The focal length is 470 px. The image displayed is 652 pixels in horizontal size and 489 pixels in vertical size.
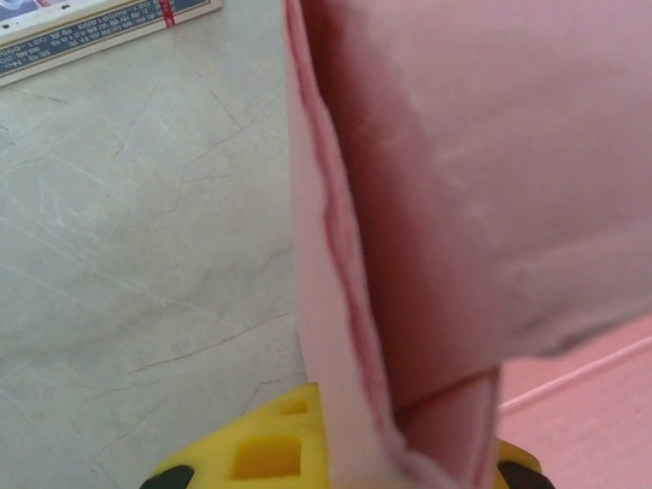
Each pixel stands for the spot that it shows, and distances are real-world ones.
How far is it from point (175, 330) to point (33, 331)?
3.5 cm

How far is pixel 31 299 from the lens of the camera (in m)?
0.123

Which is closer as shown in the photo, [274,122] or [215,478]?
[215,478]

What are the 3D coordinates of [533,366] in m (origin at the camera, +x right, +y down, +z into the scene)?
(0.059, 0.035, 0.133)

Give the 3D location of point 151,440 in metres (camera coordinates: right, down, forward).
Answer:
(-0.043, 0.048, 0.117)

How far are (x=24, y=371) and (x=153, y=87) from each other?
8.6 cm

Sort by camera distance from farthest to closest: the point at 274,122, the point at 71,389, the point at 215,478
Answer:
the point at 274,122, the point at 71,389, the point at 215,478

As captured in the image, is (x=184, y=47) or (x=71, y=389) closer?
(x=71, y=389)

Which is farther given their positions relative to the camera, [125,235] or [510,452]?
[125,235]

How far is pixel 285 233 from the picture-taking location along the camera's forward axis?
0.135 metres

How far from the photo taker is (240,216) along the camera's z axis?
13.5 centimetres

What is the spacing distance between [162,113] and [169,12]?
0.032 m

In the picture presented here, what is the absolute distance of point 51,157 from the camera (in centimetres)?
13.3

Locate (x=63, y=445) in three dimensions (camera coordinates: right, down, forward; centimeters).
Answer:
(-6.3, 4.8, 11.5)

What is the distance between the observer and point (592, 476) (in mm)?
127

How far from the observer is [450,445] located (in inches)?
2.70

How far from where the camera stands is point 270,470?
73 mm

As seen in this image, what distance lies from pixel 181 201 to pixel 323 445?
0.087 meters

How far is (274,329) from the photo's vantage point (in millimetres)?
128

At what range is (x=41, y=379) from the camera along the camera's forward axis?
4.64 inches

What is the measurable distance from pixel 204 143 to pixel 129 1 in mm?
44

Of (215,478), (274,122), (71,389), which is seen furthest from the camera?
(274,122)
